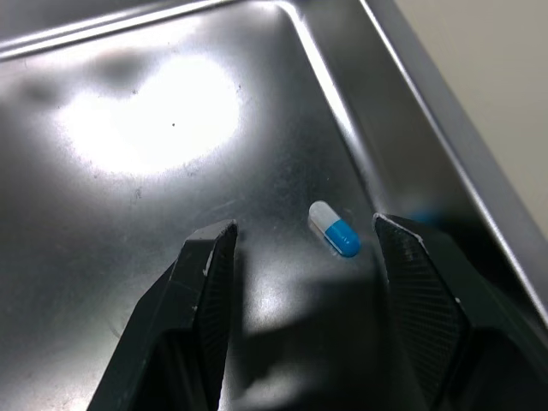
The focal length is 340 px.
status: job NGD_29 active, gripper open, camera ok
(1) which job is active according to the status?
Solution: the active job is NGD_29.
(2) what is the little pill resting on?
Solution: it's lying on a shiny metal surface with a raised rim.
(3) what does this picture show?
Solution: a wrist camera view of a two-part capsule lying on a shiny metal tray, with the two black fingers of a gripper reaching in from the bottom.
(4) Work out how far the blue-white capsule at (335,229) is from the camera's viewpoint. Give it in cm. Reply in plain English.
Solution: The blue-white capsule at (335,229) sits 10.4 cm from the camera.
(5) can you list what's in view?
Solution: a blue and white capsule, a metal tray, two black gripper fingers and a bit of plain beige surface in the corner.
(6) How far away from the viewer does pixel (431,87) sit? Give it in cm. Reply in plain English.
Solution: The scene depth at pixel (431,87) is 10.2 cm.
